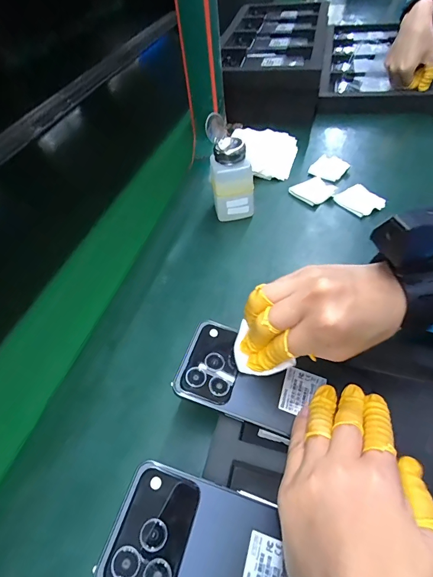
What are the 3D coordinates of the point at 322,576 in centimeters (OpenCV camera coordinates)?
(5.8, 15.7, 19.1)

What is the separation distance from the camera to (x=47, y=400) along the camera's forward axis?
13.47 inches

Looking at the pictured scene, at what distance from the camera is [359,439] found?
24.0cm

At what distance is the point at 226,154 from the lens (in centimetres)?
43.1

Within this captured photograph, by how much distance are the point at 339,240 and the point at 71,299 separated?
0.343m

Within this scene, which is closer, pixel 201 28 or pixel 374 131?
pixel 201 28

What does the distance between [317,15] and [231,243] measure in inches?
25.78

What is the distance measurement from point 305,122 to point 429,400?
21.50 inches

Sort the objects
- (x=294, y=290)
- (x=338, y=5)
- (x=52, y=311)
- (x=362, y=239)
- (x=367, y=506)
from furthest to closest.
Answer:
(x=338, y=5), (x=362, y=239), (x=52, y=311), (x=294, y=290), (x=367, y=506)

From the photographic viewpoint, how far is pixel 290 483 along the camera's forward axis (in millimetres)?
226

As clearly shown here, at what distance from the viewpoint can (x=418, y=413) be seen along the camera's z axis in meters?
0.290

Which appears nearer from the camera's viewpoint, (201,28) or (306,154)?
(201,28)

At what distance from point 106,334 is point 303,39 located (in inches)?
27.23

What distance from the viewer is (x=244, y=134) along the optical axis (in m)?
0.621

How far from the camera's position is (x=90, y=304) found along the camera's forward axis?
0.421 metres

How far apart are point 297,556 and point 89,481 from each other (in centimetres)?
17.0

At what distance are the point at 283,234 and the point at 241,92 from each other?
0.332 meters

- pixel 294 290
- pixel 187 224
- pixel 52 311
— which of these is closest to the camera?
pixel 294 290

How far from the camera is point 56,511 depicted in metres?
0.272

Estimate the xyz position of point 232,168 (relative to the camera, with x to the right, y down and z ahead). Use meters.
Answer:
(0.020, -0.151, 0.439)

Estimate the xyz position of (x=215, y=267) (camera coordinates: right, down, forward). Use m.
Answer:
(-0.002, -0.028, 0.458)

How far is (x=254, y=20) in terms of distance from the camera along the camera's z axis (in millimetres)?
798
